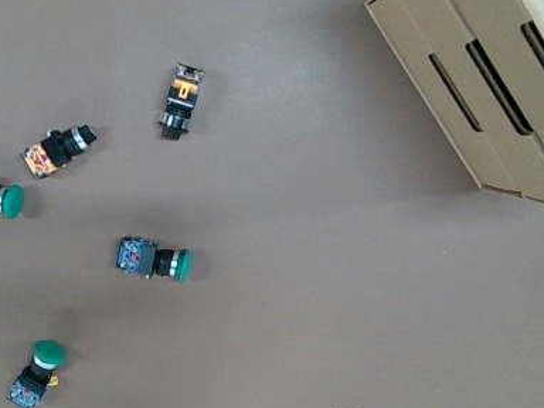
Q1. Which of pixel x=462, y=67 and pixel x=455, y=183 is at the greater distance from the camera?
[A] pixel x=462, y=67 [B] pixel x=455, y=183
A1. B

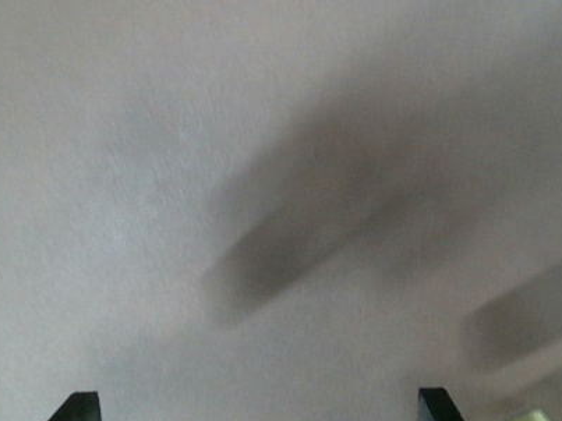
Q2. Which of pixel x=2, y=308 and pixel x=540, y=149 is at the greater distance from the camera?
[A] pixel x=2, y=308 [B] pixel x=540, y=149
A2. A

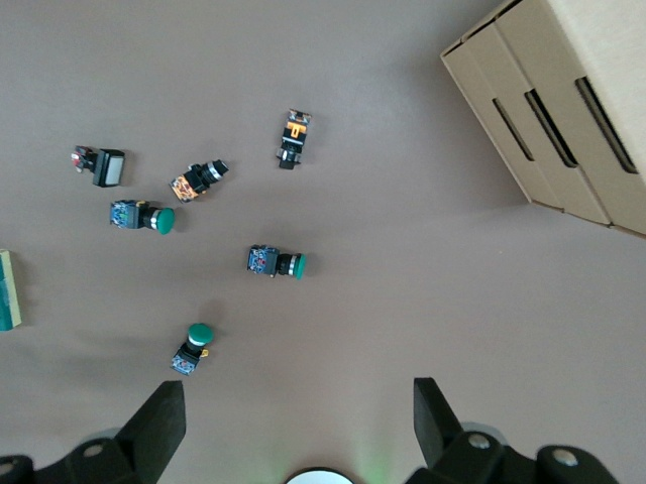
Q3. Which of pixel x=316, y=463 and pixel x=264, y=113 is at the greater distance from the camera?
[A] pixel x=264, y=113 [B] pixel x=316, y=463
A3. B

